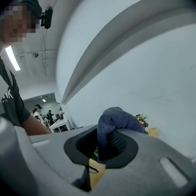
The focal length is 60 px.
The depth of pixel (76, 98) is 48 in.
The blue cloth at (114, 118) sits 3 in from the camera.
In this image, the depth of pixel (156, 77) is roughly 9 in.
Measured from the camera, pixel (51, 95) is 181 in away.
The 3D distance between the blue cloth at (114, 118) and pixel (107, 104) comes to 20 in.
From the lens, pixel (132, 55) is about 11 in away.
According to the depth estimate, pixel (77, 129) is 3 in from the camera.
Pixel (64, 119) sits 79 in from the camera.
